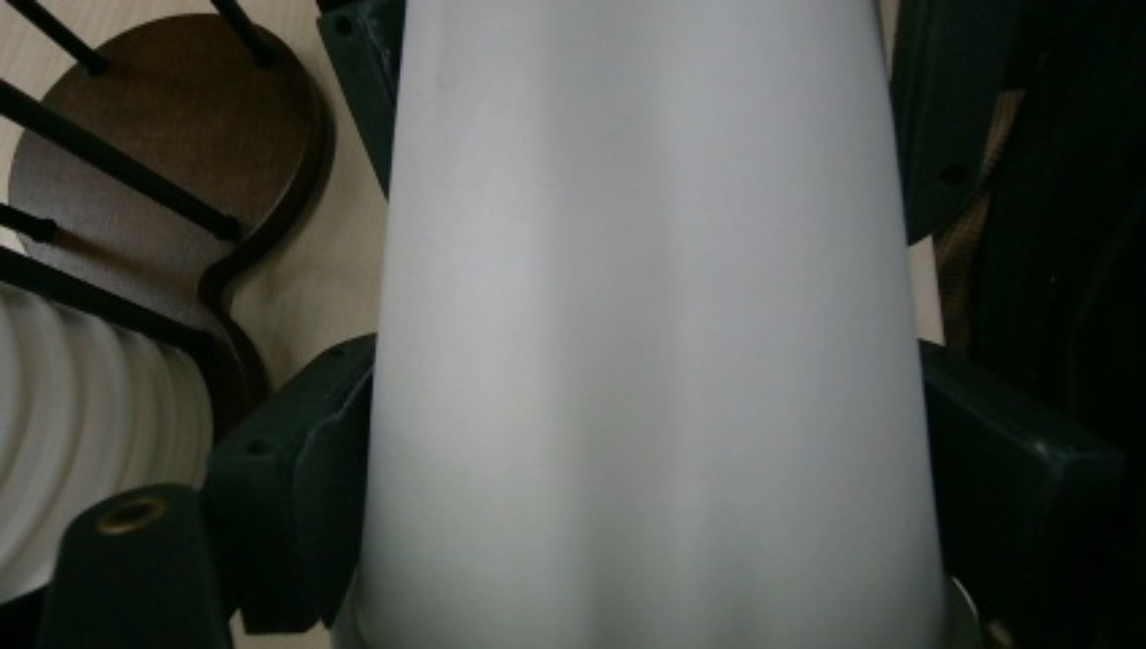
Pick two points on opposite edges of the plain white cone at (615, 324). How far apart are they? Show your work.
True size ≈ 5.9 cm
Edges: (379, 324), (912, 324)
Size in pixels = 912 − 379 = 533 px
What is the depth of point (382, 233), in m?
0.190
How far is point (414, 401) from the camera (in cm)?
6.2
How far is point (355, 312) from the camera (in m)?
0.183
